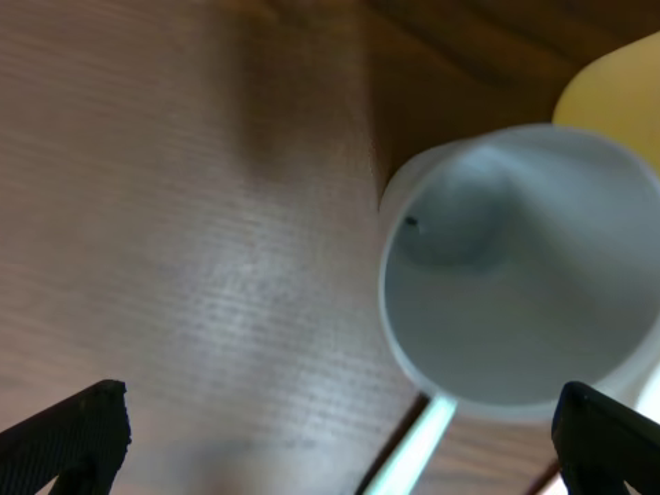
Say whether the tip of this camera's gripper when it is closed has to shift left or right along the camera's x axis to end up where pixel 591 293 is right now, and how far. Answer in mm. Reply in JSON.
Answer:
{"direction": "right", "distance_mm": 83}

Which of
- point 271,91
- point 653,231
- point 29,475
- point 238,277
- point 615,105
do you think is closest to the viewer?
point 29,475

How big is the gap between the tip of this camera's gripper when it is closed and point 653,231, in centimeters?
9.6

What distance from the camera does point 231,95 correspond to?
177 millimetres

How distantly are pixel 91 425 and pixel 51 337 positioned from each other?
14.5cm

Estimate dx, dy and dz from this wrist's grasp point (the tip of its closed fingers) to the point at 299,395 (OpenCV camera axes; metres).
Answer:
(-0.015, 0.038, 0.121)

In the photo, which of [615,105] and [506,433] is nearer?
[615,105]

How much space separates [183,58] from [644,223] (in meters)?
0.17

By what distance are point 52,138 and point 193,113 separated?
5.8 centimetres

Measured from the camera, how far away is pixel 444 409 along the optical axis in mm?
216

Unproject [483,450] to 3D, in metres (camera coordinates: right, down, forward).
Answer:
(0.079, 0.105, 0.229)

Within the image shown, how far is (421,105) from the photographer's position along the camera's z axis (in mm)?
180

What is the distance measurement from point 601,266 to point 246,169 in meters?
0.13

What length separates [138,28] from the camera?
0.556 feet

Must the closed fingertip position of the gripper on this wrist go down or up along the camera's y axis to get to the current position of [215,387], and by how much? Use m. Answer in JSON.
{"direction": "down", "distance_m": 0.033}

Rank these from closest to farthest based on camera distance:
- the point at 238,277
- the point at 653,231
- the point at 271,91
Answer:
the point at 653,231
the point at 271,91
the point at 238,277

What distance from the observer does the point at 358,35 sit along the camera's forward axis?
17.2cm

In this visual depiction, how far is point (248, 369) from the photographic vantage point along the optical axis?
0.694ft

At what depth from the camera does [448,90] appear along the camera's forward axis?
17.9 cm

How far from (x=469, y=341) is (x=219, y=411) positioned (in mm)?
131

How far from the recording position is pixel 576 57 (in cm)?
17.6

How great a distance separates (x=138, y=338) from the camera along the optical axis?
20.5 cm

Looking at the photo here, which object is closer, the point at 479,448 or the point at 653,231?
the point at 653,231

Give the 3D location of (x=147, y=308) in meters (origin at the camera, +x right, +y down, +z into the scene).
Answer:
(-0.082, 0.028, 0.201)

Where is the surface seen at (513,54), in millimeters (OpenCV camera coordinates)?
(73, -77, 176)

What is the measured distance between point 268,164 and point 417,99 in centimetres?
6.6
